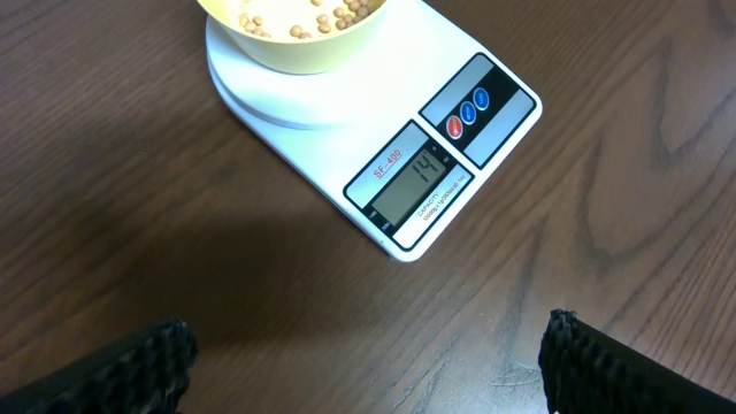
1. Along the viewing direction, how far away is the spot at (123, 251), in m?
Approx. 0.231 meters.
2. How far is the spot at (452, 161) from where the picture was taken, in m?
Approx. 0.239 meters.
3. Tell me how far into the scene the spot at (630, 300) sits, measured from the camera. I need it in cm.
Approx. 23.6 centimeters.
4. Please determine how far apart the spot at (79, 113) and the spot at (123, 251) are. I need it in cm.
Approx. 10.7 centimeters.
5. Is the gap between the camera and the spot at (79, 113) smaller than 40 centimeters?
Yep.
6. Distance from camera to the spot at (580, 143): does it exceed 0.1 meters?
Yep.
